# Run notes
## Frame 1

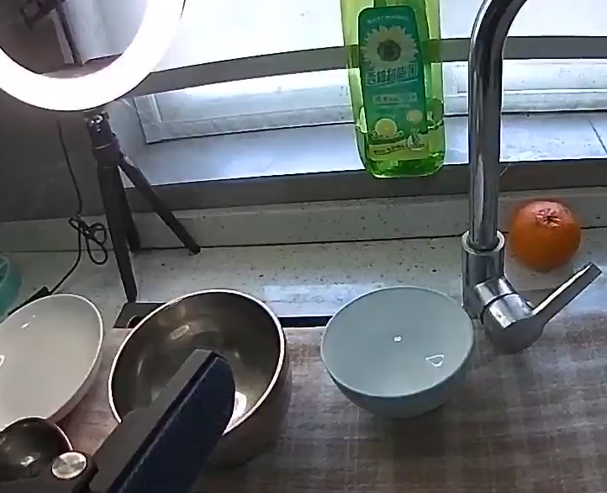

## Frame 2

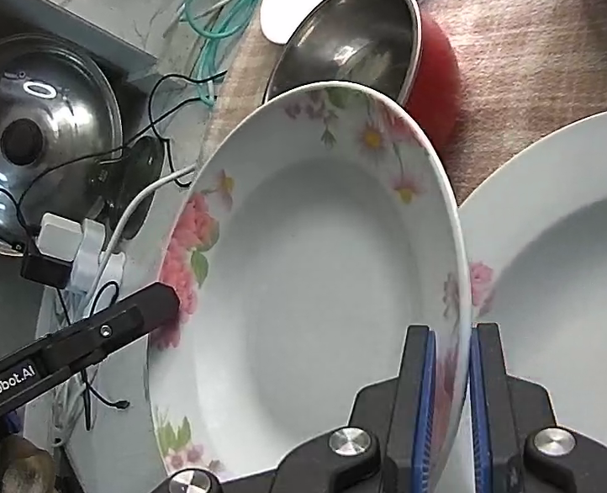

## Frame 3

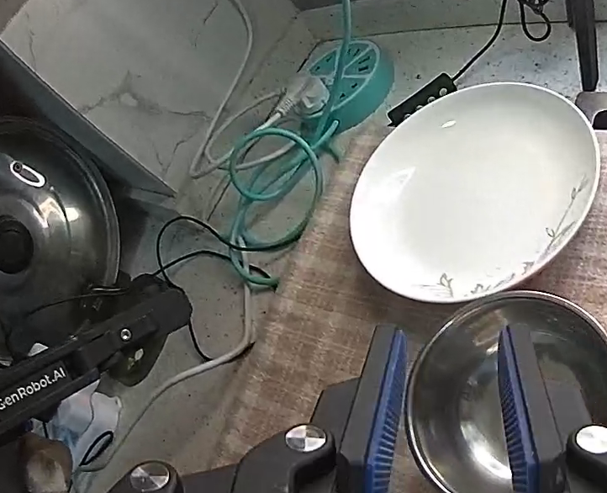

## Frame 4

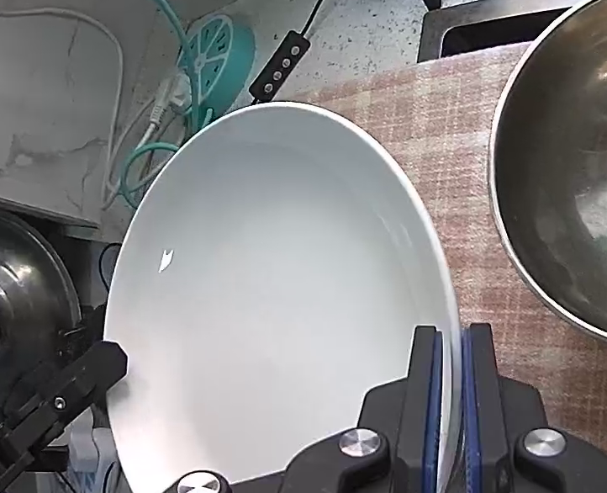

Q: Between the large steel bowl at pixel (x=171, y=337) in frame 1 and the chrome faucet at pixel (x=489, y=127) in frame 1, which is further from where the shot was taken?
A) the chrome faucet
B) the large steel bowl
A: B
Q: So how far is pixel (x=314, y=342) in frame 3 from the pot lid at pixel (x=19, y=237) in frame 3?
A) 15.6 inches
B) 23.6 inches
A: A
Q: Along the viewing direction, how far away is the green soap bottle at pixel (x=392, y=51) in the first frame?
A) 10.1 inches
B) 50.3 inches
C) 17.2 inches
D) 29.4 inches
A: C
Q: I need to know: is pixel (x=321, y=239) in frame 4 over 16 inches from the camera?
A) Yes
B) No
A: B
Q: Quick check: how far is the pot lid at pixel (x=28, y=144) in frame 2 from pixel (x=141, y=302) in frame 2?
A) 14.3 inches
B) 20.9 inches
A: B
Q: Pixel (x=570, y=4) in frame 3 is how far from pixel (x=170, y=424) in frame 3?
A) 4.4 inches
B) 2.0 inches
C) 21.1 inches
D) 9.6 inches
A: C
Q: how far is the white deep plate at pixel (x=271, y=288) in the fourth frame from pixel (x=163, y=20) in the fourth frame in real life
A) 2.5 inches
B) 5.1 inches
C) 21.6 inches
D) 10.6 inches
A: C
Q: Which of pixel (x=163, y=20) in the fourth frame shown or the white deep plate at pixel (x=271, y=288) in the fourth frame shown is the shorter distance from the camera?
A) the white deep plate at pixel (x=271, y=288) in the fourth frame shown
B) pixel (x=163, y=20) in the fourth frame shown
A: A
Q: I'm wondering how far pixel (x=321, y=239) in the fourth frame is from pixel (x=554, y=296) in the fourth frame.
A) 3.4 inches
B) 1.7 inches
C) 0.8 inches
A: A
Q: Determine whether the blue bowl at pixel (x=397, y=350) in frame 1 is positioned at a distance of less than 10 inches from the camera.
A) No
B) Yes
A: A
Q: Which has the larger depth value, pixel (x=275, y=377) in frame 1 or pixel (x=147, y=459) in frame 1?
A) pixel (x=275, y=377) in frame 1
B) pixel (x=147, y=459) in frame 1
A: A
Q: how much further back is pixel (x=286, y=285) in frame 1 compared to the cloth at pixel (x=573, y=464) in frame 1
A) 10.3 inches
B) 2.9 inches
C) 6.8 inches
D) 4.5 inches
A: A
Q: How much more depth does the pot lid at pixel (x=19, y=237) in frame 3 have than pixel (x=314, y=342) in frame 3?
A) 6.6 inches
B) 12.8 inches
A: A
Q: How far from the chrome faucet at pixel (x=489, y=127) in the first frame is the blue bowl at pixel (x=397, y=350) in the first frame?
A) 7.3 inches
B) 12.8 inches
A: A
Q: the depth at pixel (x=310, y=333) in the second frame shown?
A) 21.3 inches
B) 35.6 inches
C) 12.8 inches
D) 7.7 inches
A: D
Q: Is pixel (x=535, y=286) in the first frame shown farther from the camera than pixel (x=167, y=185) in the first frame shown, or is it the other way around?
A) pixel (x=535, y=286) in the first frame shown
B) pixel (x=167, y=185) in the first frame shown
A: B
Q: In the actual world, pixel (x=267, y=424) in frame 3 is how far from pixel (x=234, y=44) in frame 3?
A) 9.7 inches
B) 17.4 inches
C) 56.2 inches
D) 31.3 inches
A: B
